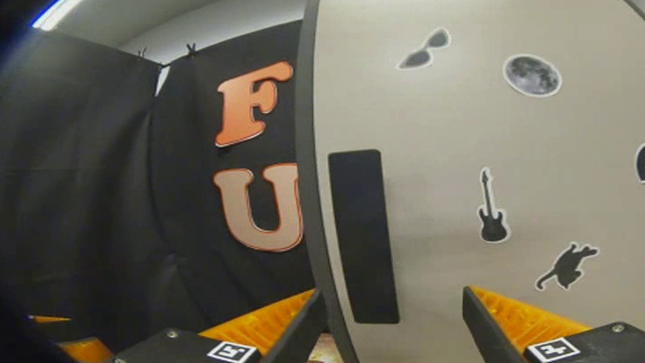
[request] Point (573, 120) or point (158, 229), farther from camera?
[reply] point (158, 229)
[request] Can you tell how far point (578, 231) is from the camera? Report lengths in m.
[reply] approx. 0.120m
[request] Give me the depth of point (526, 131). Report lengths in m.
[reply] approx. 0.134m
